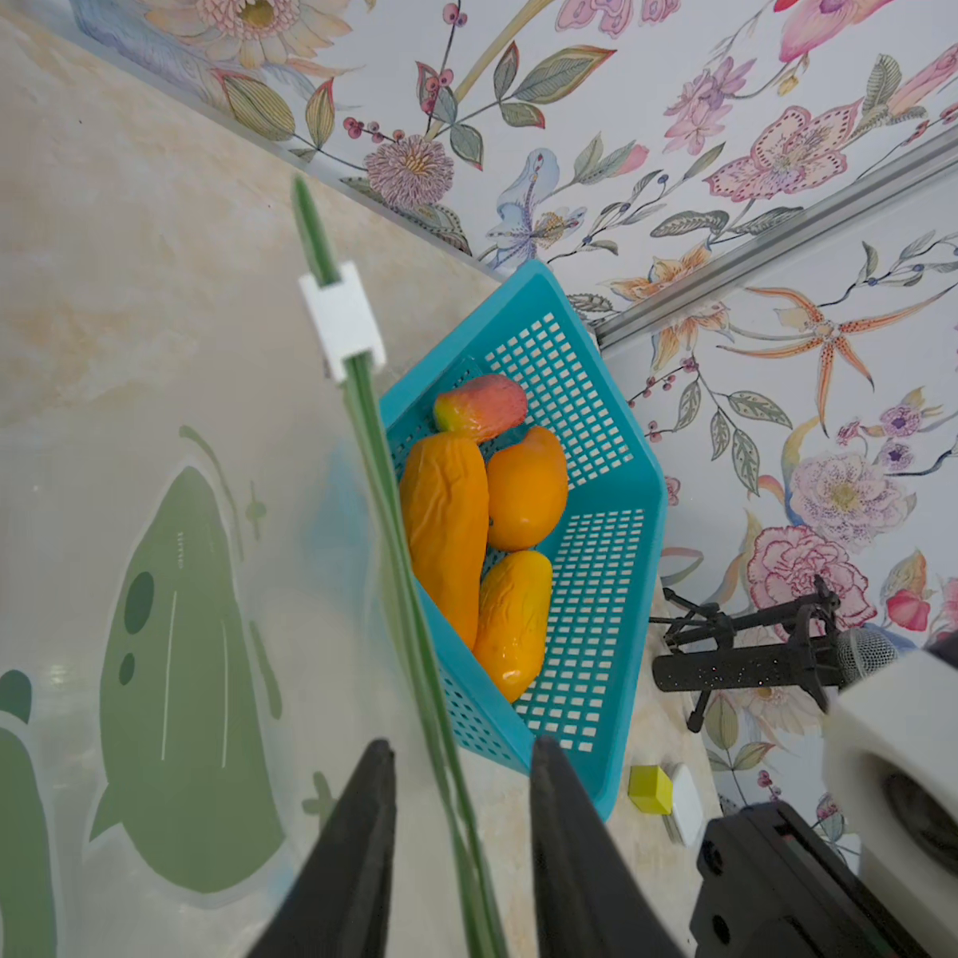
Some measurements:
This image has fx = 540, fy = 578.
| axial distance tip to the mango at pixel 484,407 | 363 millimetres |
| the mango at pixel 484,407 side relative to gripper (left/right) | right |
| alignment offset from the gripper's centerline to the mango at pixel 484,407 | 17 millimetres to the right / 74 millimetres down |
